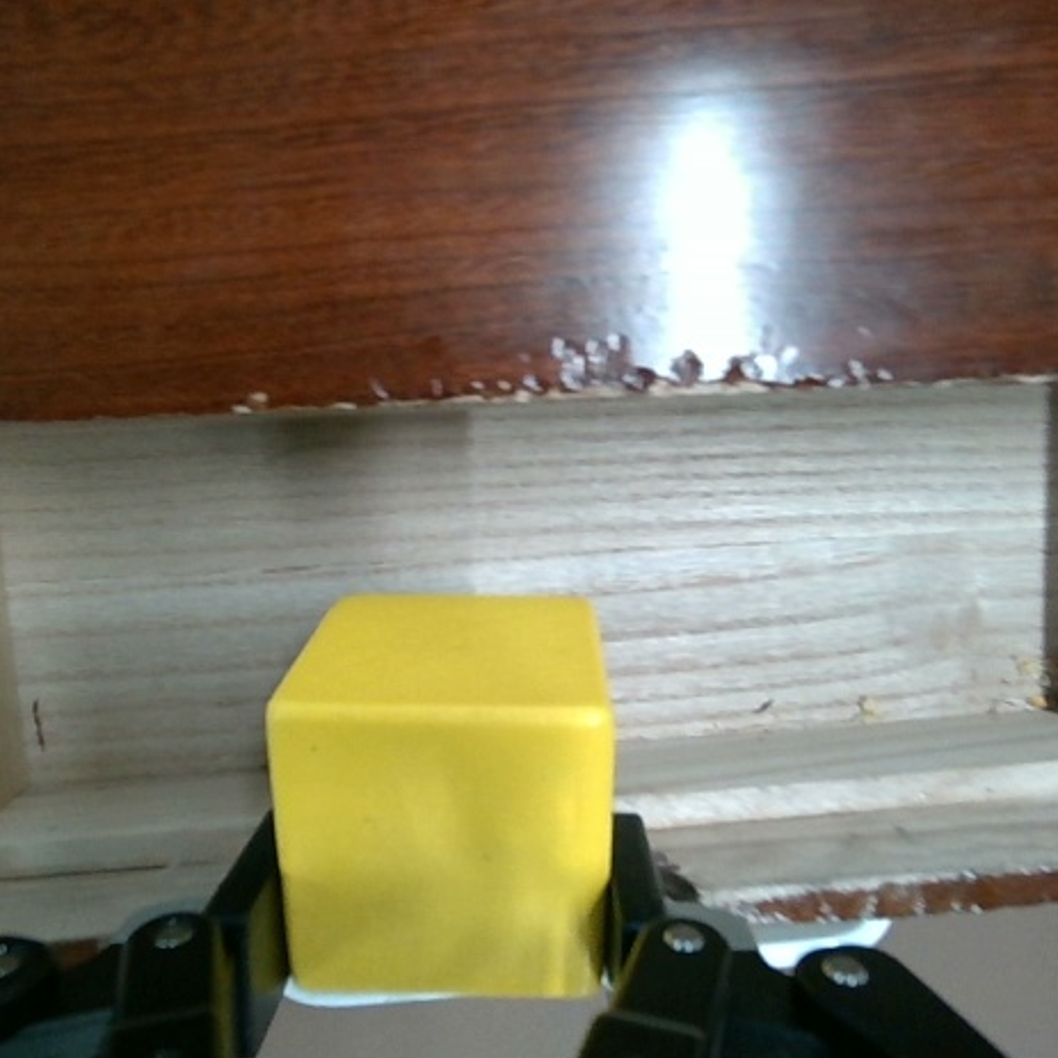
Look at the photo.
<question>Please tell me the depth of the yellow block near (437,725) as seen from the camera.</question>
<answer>approximately 12.7 centimeters</answer>
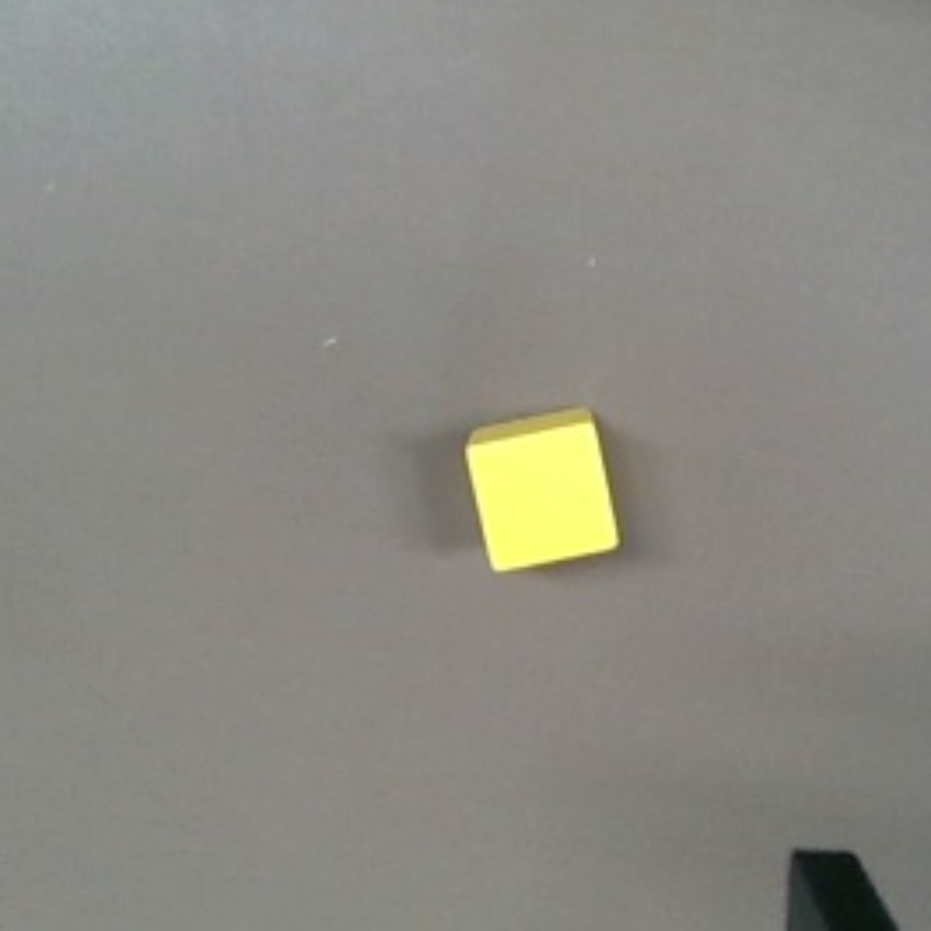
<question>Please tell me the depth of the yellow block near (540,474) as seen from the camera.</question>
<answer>approximately 51.1 centimeters</answer>
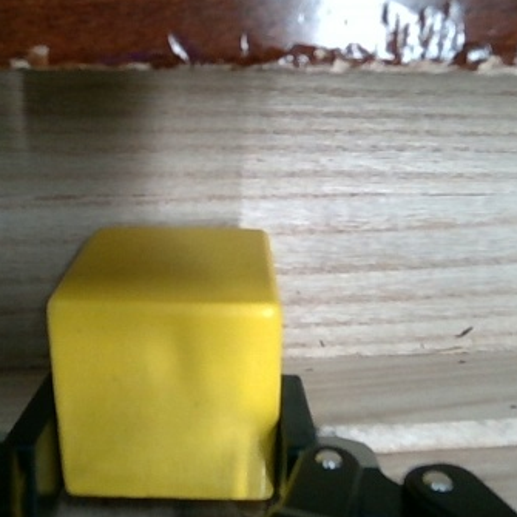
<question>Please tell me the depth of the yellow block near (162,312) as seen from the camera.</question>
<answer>approximately 12.7 centimeters</answer>
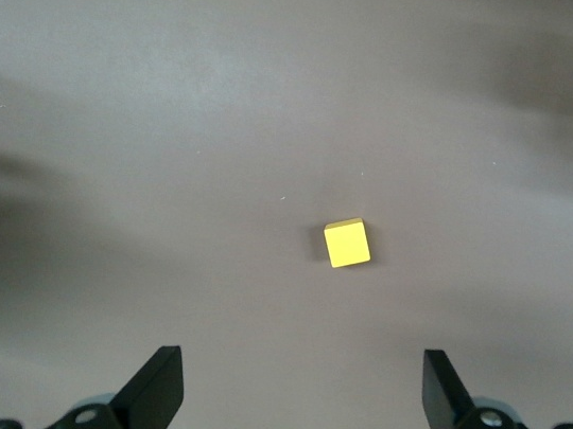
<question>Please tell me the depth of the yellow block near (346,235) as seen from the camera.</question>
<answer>approximately 51.2 centimeters</answer>
